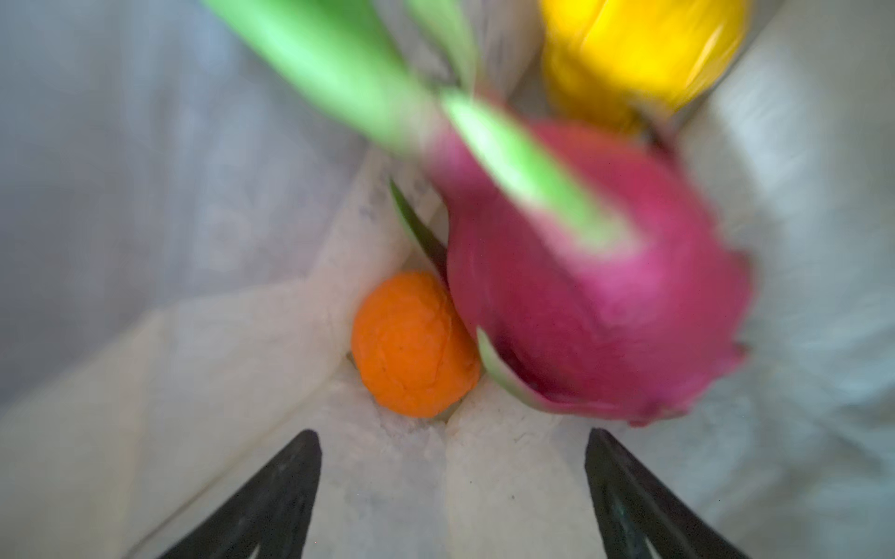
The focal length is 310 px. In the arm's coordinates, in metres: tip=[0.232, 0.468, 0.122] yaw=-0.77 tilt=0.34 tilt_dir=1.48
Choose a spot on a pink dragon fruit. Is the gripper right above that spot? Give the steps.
Pink dragon fruit: at (601, 289)
Going straight down, the gripper lands at: (474, 358)
Gap right in the image ≈ 0.040 m
Gap up in the image ≈ 0.048 m
Image right, in the arm's axes = (cos(yaw), sin(yaw)) = (cos(-0.77), sin(-0.77)) = (0.718, -0.696)
Image up, in the arm's axes = (-sin(yaw), cos(yaw)) = (0.696, 0.718)
Move = gap right × image right + gap up × image up = 0.040 × (0.718, -0.696) + 0.048 × (0.696, 0.718) = (0.062, 0.007) m
New position = tip + move = (0.232, 0.468) + (0.062, 0.007) = (0.294, 0.475) m
Length of the move = √(0.062² + 0.007²) = 0.062 m
Lined up (within 0.02 m)? 0.062 ≥ 0.02, so no
